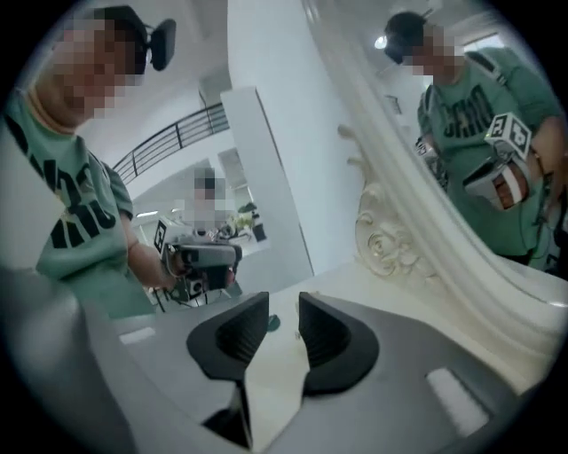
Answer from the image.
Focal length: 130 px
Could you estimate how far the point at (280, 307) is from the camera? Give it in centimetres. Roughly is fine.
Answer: roughly 40 cm
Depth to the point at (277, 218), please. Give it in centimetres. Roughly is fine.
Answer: roughly 90 cm
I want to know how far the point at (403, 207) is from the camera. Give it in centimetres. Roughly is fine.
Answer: roughly 15 cm
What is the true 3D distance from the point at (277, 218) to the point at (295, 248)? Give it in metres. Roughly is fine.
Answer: roughly 0.26 m
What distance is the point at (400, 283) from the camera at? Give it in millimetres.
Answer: roughly 199 mm
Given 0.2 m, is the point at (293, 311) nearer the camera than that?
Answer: no
